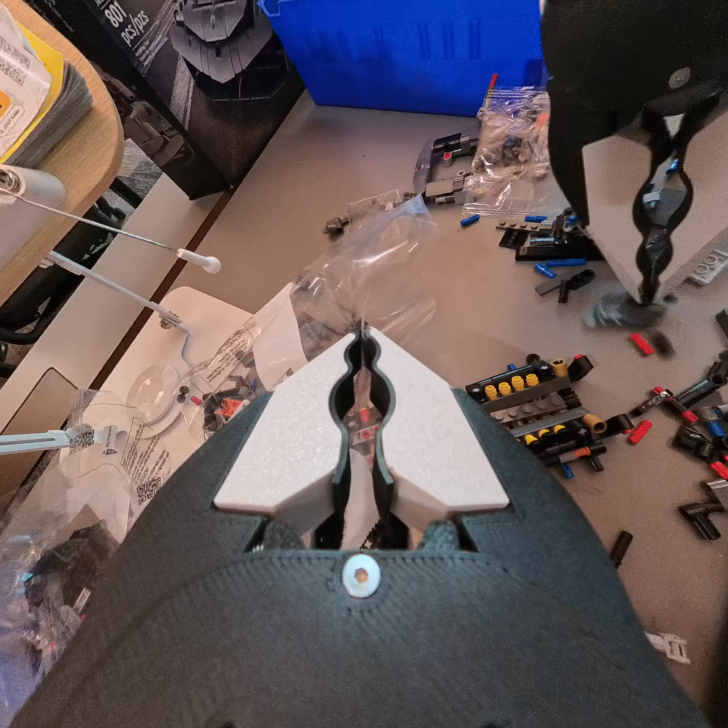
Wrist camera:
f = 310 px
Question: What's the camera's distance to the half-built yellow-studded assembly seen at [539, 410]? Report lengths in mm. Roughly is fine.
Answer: 174 mm.

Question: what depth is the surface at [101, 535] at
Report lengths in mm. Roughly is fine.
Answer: 262 mm.

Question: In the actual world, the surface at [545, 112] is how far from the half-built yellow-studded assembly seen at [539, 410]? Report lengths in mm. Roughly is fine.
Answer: 228 mm.

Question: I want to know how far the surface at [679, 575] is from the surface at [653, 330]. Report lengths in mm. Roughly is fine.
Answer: 136 mm.

